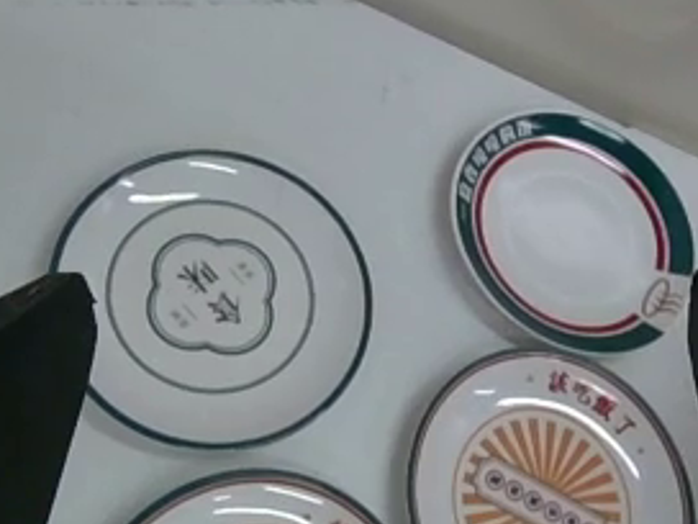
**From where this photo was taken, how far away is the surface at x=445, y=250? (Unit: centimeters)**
about 63.8 centimeters

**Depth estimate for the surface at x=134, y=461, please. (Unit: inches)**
about 21.1 inches

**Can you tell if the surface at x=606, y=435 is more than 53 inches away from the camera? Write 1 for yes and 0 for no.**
0

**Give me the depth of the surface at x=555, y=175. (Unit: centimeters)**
about 67.9 centimeters

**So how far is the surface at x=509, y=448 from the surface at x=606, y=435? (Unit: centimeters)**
about 6.5 centimeters

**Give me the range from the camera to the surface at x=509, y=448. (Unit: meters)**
about 0.590 meters

